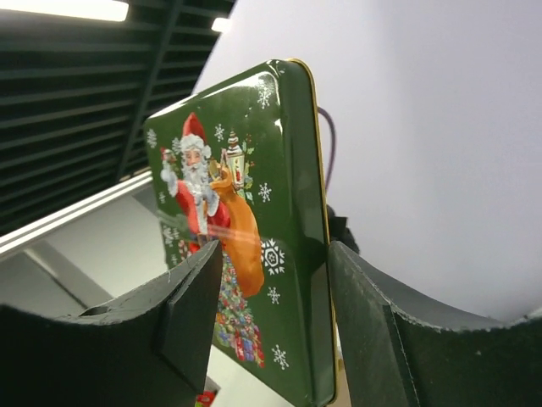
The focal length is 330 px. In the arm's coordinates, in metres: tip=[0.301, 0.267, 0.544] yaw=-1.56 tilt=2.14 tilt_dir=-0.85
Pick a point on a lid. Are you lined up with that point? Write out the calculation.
Lid: at (246, 229)
Spot straight below the gripper: (290, 262)
Error right in the image ≈ -0.002 m
Error up in the image ≈ 0.027 m
Image right, in the arm's axes = (cos(yaw), sin(yaw)) = (cos(-1.56), sin(-1.56)) = (0.011, -1.000)
Image up, in the arm's axes = (-sin(yaw), cos(yaw)) = (1.000, 0.011)
Move = error right × image right + error up × image up = -0.002 × (0.011, -1.000) + 0.027 × (1.000, 0.011) = (0.027, 0.002) m
New position = tip + move = (0.301, 0.267) + (0.027, 0.002) = (0.328, 0.269) m
Length of the move = √(0.027² + 0.002²) = 0.027 m
Lined up (within 0.02 m)? 0.027 ≥ 0.02, so no
